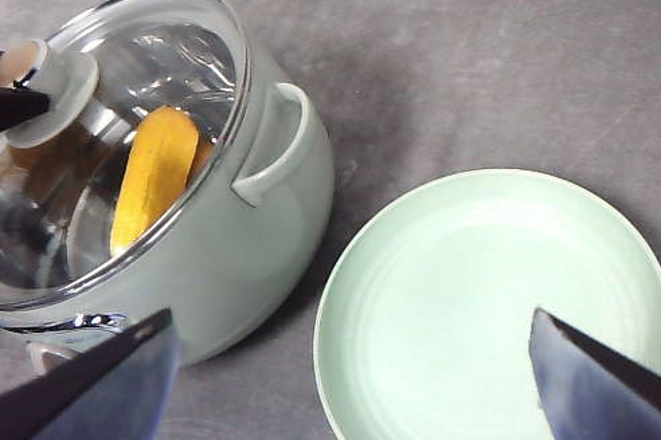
* **the corn at (165, 138) offset from gripper (L/R):** left: 136 millimeters
* **closest to claw, the lid at (28, 196) or the plate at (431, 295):** the plate
